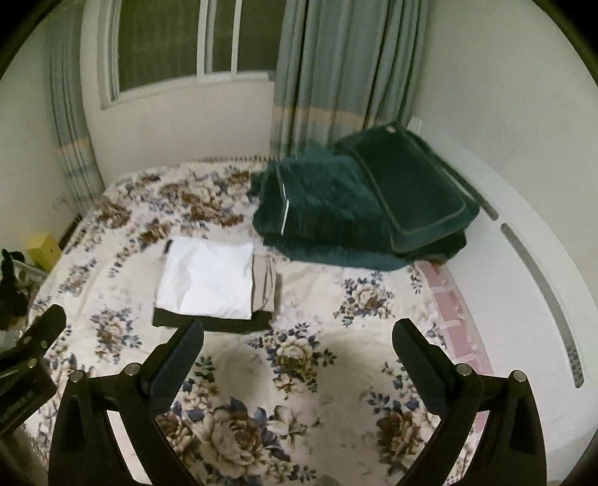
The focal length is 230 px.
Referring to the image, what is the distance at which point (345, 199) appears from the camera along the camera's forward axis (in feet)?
2.500

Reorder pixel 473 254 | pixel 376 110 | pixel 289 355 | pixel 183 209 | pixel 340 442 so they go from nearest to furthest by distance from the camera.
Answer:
pixel 340 442, pixel 289 355, pixel 473 254, pixel 183 209, pixel 376 110

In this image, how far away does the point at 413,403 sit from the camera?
470 millimetres

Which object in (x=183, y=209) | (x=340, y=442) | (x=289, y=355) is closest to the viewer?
(x=340, y=442)

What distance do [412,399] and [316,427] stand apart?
280mm

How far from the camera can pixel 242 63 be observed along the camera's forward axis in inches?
42.09

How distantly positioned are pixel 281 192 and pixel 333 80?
85.5 centimetres

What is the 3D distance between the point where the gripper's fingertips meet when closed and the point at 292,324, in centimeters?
52.9

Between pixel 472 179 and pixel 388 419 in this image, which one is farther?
pixel 472 179

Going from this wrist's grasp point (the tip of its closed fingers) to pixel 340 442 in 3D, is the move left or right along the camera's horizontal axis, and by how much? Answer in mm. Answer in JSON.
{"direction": "right", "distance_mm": 110}

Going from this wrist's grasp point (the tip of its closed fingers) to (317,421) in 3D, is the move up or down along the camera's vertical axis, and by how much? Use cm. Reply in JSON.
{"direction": "down", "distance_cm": 38.4}

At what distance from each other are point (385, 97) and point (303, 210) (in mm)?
1025

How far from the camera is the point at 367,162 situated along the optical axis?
0.833m

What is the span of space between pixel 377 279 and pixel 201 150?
132.8cm

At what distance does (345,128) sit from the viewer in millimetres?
1282

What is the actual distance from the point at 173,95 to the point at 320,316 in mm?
1501

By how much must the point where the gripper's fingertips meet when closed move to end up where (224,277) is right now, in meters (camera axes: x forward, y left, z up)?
(0.400, 0.171, -0.028)

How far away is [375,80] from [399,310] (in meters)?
1.255

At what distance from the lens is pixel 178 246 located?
0.537 meters

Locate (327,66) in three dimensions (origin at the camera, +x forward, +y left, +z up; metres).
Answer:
(0.984, -0.187, 1.041)

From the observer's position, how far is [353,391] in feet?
1.654

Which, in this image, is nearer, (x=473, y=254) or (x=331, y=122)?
(x=473, y=254)

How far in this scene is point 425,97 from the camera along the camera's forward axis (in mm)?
969

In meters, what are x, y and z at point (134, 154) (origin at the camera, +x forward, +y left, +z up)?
(1.258, 1.166, 0.691)

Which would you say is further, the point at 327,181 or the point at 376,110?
the point at 376,110

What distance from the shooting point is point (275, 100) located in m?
1.117

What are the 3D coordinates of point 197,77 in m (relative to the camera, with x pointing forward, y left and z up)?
(1.094, 0.641, 1.137)
